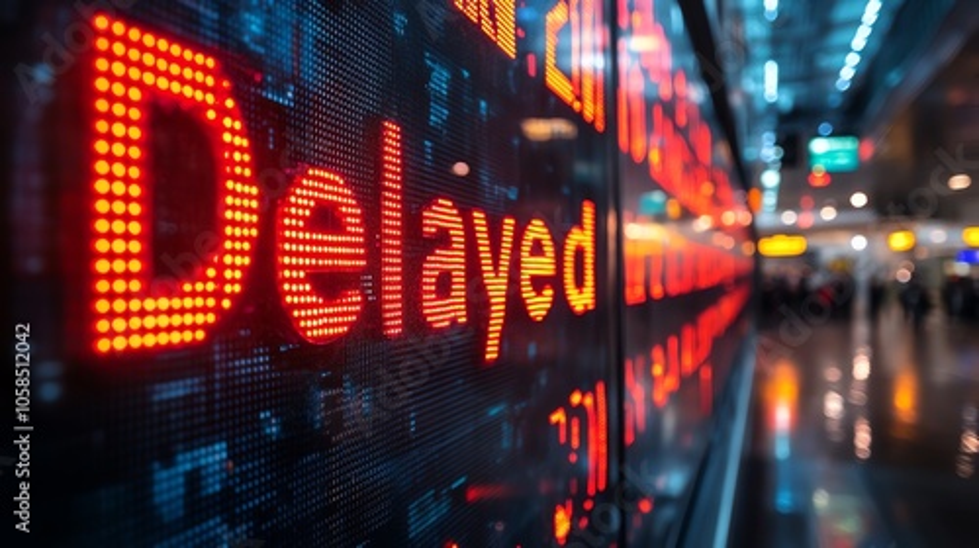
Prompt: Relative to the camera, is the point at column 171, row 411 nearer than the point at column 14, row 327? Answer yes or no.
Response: no

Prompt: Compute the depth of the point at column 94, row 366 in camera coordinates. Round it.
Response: 0.26m

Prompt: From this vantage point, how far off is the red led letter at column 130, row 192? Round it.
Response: 0.27m

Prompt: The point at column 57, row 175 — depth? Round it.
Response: 0.26m

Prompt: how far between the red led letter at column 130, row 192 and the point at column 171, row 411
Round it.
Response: 0.07m

